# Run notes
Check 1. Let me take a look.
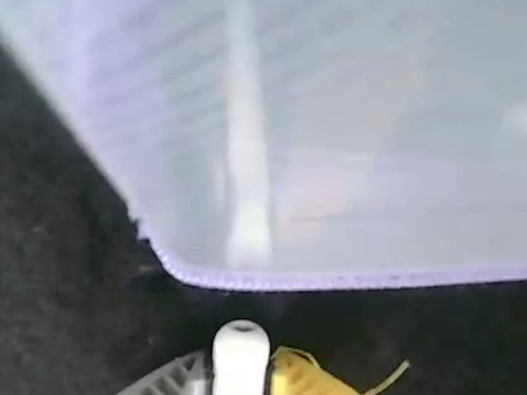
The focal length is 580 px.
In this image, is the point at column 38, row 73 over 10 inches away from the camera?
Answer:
No
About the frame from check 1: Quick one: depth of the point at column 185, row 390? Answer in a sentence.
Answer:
Relative to the camera, the point at column 185, row 390 sits at a depth of 4 inches.
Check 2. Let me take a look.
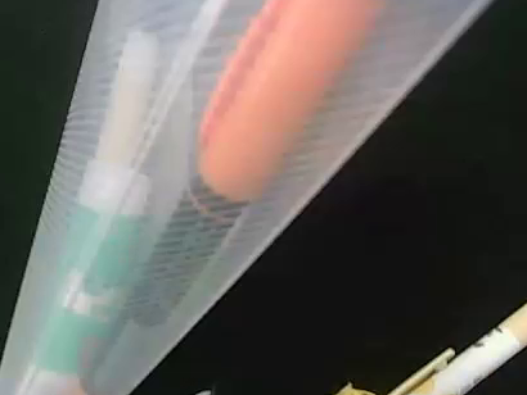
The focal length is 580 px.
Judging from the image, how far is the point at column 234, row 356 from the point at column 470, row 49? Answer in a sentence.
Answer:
As the crow flies, the point at column 234, row 356 to the point at column 470, row 49 is 7 inches.
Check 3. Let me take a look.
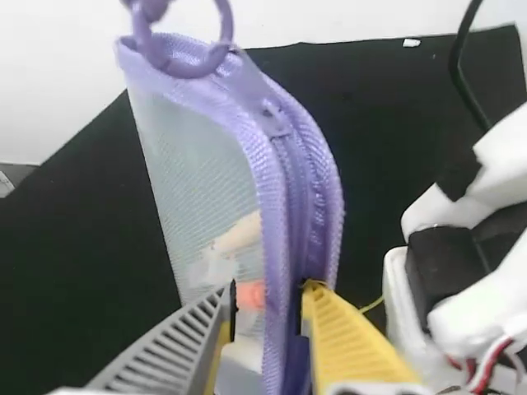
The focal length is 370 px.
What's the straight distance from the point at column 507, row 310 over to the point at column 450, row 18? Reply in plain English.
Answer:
Straight-line distance, the point at column 507, row 310 to the point at column 450, row 18: 18 inches.
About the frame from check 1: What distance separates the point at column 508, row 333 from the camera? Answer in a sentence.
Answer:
Measured from the camera, the point at column 508, row 333 is 5 inches away.
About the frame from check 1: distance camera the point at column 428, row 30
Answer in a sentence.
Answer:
Relative to the camera, the point at column 428, row 30 sits at a depth of 4 inches.
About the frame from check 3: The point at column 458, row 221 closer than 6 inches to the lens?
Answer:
No
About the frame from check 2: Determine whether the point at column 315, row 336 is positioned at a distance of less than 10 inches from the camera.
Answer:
Yes
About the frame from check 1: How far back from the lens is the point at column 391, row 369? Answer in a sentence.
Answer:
The point at column 391, row 369 appears at a camera distance of 5 inches.
